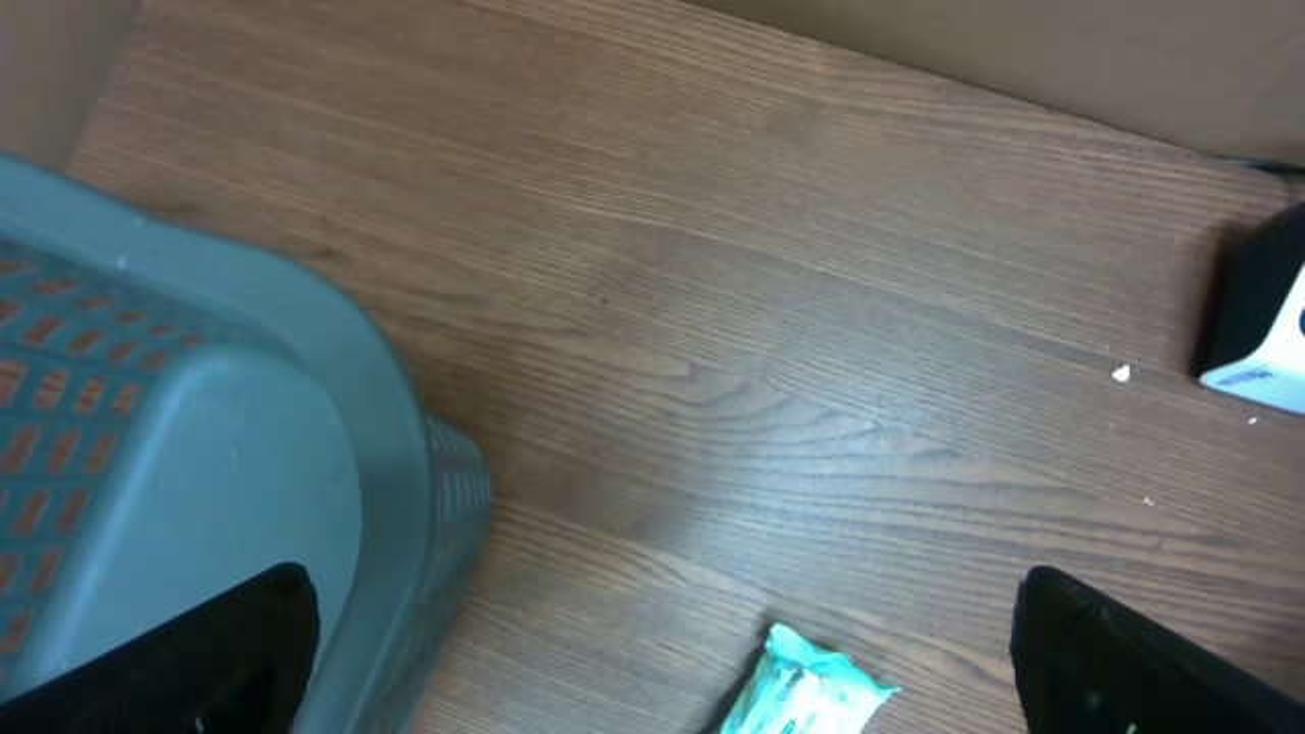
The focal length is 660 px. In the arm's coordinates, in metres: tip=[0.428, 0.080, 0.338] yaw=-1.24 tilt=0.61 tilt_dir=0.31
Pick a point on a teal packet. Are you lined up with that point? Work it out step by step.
Teal packet: at (808, 694)
Where the gripper would land, going straight down: (644, 498)
Offset right in the image ≈ 0.097 m
Offset up in the image ≈ -0.112 m
Image right, in the arm's axes = (cos(yaw), sin(yaw)) = (cos(-1.24), sin(-1.24)) = (0.325, -0.946)
Image up, in the arm's axes = (-sin(yaw), cos(yaw)) = (0.946, 0.325)
Move = offset right × image right + offset up × image up = 0.097 × (0.325, -0.946) + (-0.112) × (0.946, 0.325) = (-0.074, -0.128) m
New position = tip + move = (0.428, 0.080) + (-0.074, -0.128) = (0.354, -0.048) m
Distance to move = √((-0.074)² + (-0.128)²) = 0.148 m
Lined up (within 0.02 m)? 0.148 ≥ 0.02, so no
